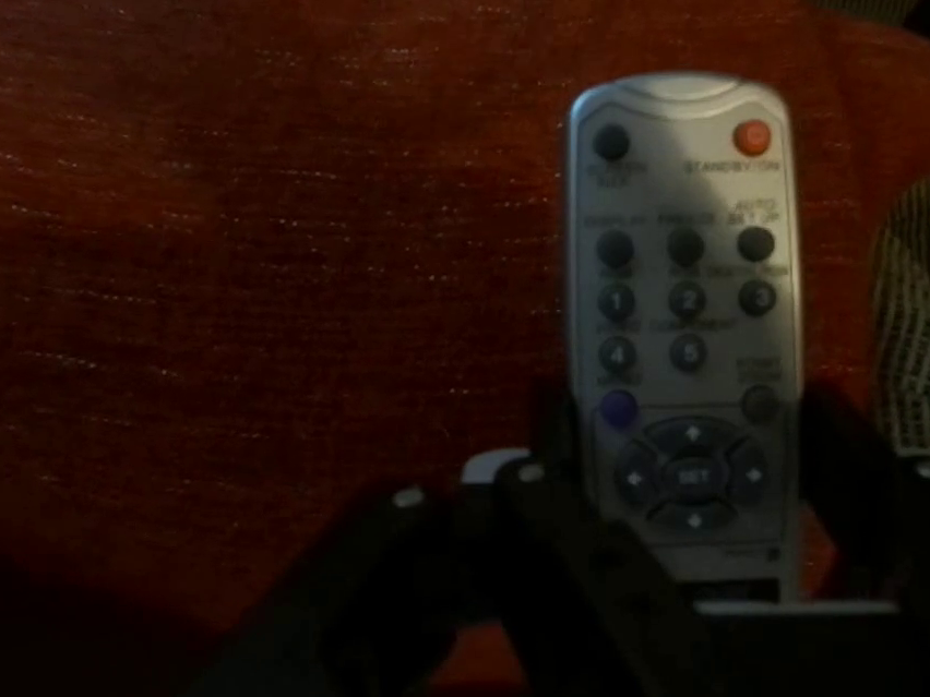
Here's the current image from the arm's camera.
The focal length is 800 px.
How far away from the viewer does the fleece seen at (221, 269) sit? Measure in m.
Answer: 0.285 metres from the camera.
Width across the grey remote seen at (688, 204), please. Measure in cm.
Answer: I'd estimate 4.6 centimetres.
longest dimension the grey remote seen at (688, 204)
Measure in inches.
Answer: Roughly 4.0 inches at its longest.
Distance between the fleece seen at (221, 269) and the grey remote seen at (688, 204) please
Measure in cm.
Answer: Best guess: 19.1 centimetres.
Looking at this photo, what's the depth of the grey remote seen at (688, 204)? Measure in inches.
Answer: Close to 6.2 inches.
